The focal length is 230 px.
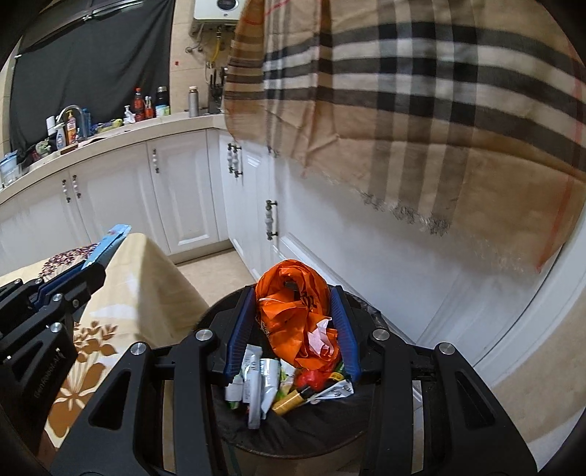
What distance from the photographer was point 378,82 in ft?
0.591

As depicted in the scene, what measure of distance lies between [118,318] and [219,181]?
1005 mm

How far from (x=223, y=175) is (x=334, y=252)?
0.813 m

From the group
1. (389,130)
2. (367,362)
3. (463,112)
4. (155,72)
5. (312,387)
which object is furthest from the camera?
(155,72)

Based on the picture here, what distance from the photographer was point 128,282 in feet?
0.770

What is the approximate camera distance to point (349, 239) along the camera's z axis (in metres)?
0.380

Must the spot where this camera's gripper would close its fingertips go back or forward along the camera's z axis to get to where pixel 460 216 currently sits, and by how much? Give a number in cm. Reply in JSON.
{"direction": "forward", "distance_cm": 3.8}

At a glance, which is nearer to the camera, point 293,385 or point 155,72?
point 293,385

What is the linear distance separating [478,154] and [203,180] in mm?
1124

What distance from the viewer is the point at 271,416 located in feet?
0.793

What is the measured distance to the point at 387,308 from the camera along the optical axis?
0.336 meters

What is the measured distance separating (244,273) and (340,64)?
1.104 m

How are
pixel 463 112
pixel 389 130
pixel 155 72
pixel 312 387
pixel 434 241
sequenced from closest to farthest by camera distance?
pixel 463 112
pixel 389 130
pixel 434 241
pixel 312 387
pixel 155 72

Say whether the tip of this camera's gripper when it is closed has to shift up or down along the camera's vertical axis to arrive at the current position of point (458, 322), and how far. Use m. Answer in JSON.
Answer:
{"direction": "down", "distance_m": 0.076}

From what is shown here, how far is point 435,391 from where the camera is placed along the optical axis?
0.050 meters

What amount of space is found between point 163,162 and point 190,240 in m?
0.472

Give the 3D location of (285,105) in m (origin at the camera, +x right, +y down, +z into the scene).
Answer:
(-0.016, -0.218, 0.332)

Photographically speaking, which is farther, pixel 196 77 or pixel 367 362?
pixel 196 77

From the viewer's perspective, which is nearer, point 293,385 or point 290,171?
point 293,385

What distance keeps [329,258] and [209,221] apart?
928mm

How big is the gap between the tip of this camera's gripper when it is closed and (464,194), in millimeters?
170

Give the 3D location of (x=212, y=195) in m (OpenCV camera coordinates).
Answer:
(-0.429, -0.212, 1.119)

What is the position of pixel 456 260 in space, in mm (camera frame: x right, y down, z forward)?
(191, 29, 215)

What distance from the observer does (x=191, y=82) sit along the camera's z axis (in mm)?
1159

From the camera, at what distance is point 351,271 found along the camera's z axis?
0.399 m

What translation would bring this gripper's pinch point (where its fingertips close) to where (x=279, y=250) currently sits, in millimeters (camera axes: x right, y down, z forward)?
(-44, 5, 529)

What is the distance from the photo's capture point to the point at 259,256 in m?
0.849
